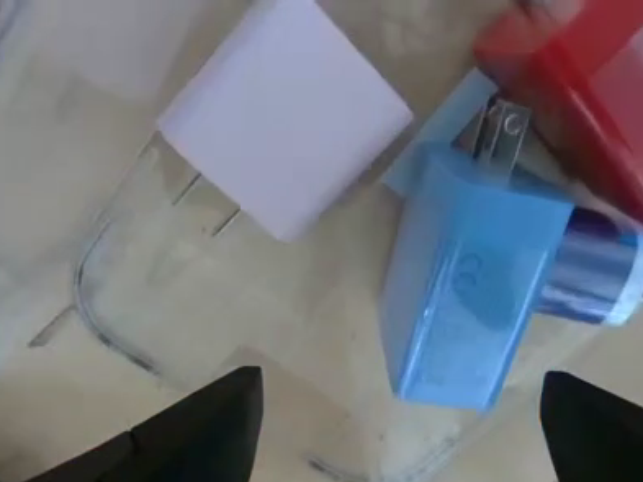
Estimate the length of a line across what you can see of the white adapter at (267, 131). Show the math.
Physical size: about 4.2 cm
Endpoints: (217, 185), (350, 44)
Size in pixels = sqrt((350 - 217)^2 + (185 - 44)^2) = 194 px
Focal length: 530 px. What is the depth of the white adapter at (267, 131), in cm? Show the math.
Distance = focal length * physical size / size in pixels = 530 * 4.2 / 194 = 11.5 cm
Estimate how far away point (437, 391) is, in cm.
12.9
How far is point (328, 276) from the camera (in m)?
0.166
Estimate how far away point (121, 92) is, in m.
0.138
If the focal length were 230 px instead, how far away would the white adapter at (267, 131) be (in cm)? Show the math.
Distance = focal length * physical size / size in pixels = 230 * 4.2 / 194 = 5.0 cm
